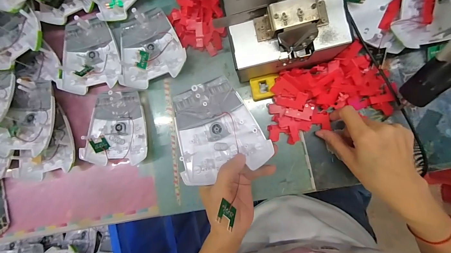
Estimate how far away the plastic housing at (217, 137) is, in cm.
25.3
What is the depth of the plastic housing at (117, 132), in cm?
33.1
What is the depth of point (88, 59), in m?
0.32
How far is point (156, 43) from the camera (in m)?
0.31
